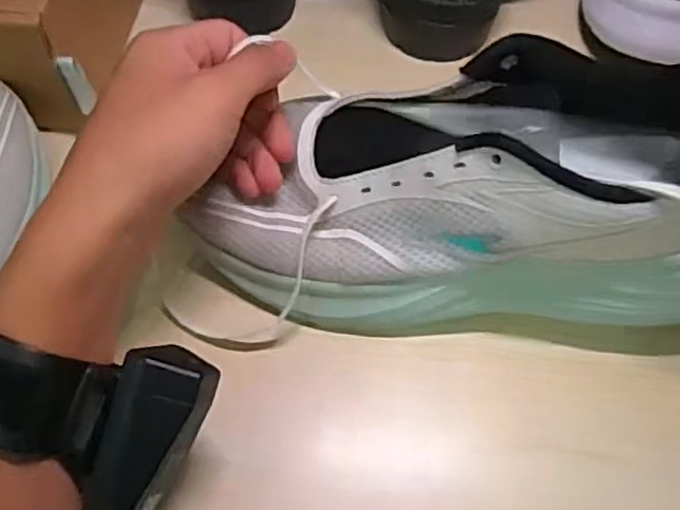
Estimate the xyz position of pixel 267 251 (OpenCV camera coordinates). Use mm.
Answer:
(-34, -2, 327)

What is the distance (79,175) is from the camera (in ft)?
0.85

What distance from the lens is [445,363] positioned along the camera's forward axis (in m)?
0.34

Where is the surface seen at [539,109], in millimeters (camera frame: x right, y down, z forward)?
(83, -61, 289)

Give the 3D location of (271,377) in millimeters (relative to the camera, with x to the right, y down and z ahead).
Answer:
(-32, 57, 324)

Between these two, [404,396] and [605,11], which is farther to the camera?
[605,11]

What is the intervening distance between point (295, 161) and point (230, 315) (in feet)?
0.28

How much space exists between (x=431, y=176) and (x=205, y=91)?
0.10 meters

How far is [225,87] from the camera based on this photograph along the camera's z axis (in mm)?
273

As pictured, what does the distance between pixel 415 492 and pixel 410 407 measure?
0.123 feet

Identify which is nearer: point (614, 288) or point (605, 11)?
point (614, 288)

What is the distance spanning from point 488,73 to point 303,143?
92mm

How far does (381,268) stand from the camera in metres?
0.32

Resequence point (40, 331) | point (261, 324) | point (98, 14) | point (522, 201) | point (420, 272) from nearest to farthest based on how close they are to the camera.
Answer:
point (40, 331)
point (522, 201)
point (420, 272)
point (261, 324)
point (98, 14)

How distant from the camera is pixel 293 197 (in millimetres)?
336

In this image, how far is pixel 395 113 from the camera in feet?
1.05

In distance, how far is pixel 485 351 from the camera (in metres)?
0.34

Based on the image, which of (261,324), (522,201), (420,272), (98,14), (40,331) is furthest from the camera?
(98,14)

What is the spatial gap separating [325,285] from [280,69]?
102 mm

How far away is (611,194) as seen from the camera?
271mm

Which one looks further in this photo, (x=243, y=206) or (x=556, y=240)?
(x=243, y=206)

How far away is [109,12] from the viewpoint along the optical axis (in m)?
0.43

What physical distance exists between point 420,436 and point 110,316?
0.15m
